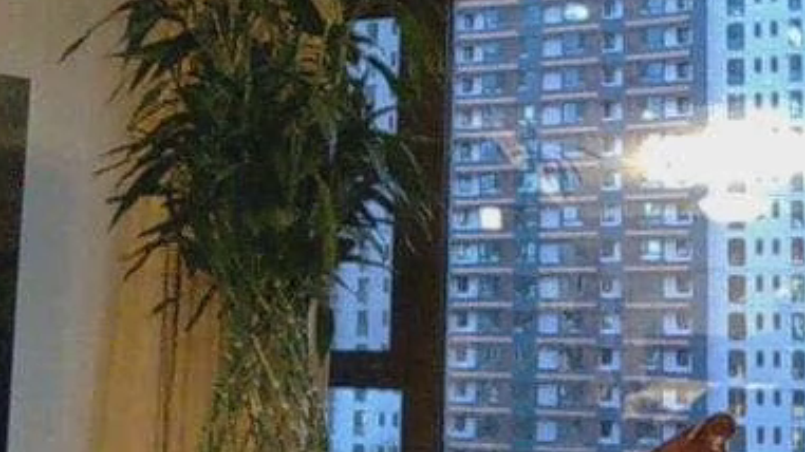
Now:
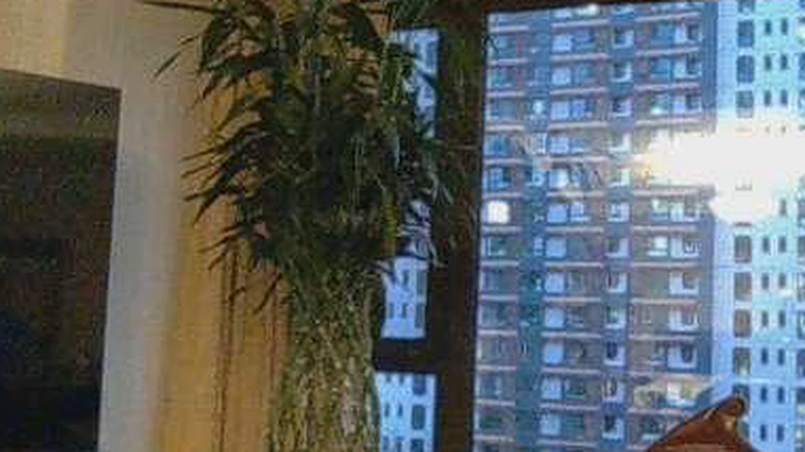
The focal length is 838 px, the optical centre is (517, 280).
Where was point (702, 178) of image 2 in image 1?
[694, 179]
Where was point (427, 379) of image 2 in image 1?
[391, 394]
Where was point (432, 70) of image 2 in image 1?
[391, 61]
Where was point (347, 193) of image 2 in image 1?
[282, 190]
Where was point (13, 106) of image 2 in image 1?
out of view
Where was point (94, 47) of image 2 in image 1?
[9, 35]
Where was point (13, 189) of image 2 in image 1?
out of view
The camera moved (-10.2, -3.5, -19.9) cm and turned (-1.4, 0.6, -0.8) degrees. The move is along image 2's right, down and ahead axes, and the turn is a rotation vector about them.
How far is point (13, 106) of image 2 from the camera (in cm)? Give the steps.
Match in image 1: out of view, so can't triangulate
Depth by eye ≈ 166.5 cm
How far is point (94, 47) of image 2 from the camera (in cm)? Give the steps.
Match in image 1: (9, 35)
Lens distortion: small
Without the rotation = (9, 35) rotated by (1.4, -0.6, 0.8) degrees = (-3, 4)
Shift in x = -3 - 94 = -97 px
Pixels from centre = -3 - 517 = -520 px
Depth = (focal length × move right - pixels from centre × move ahead) / shift = (838 × (-10.2) - (-520) × (-19.9)) / (-97) = (-8547.6 - 10348) / (-97) = -18895.6 / (-97) = 194.8 cm
